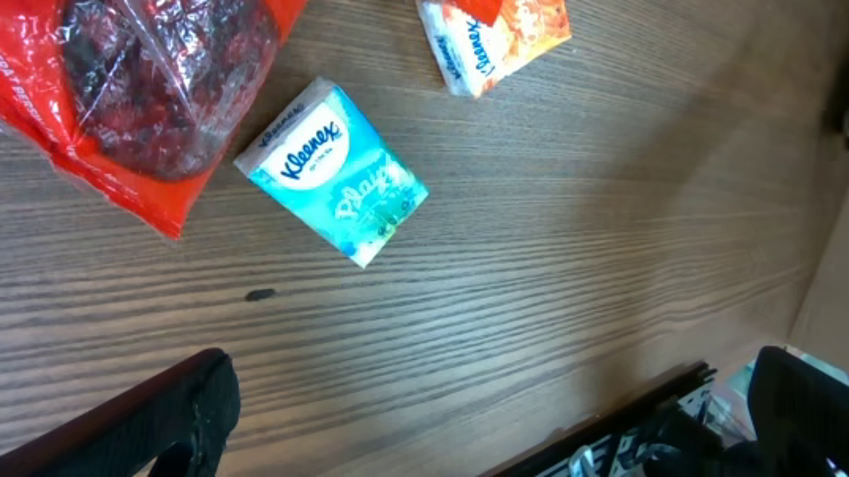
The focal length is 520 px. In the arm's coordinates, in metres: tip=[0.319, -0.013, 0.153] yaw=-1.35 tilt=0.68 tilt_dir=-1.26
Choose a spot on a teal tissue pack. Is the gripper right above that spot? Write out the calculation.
Teal tissue pack: pixel (320, 161)
Spot straight below the gripper: (259, 165)
Gap right in the image: about 0.022 m
Gap up in the image: about -0.002 m
Image right, in the arm's axes = (cos(yaw), sin(yaw)) = (cos(-1.35), sin(-1.35)) = (0.219, -0.976)
Image up, in the arm's axes = (-sin(yaw), cos(yaw)) = (0.976, 0.219)
Move = gap right * image right + gap up * image up = 0.022 * (0.219, -0.976) + (-0.002) * (0.976, 0.219) = (0.003, -0.022) m
Goal = tip + move = (0.319, -0.013) + (0.003, -0.022) = (0.322, -0.035) m
Length of the move = sqrt(0.003^2 + (-0.022)^2) = 0.022 m
Lined up (within 0.02 m)? 0.022 >= 0.02, so no
